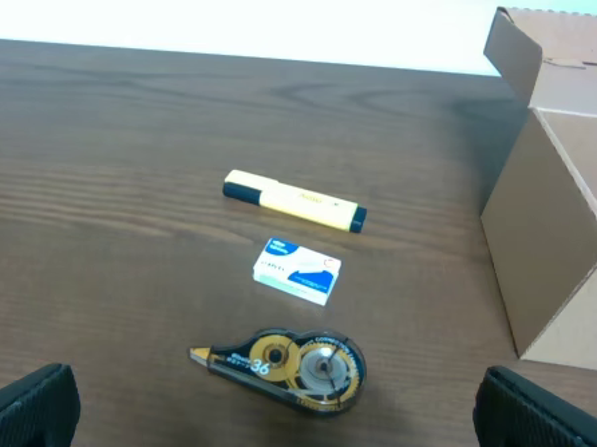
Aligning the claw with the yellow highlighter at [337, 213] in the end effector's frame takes 1.9 inches right and 2.3 inches down.
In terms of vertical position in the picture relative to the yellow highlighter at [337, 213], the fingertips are further down.
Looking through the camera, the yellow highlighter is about 13.2 inches away.
